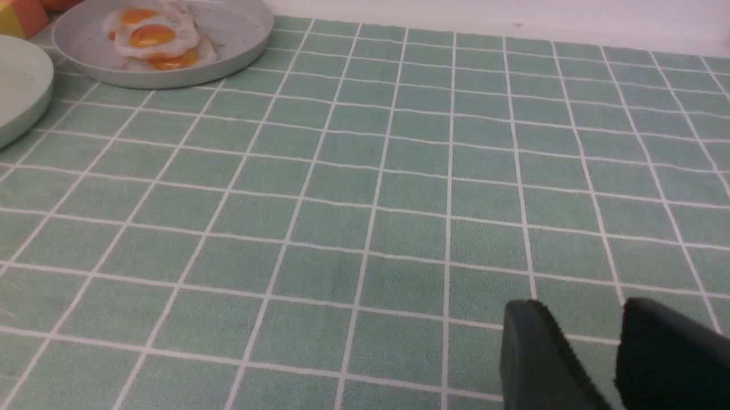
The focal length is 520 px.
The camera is 22 centimeters above the table.
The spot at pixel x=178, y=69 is 2 centimeters above the table.
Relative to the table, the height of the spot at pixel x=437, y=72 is 0 centimeters.
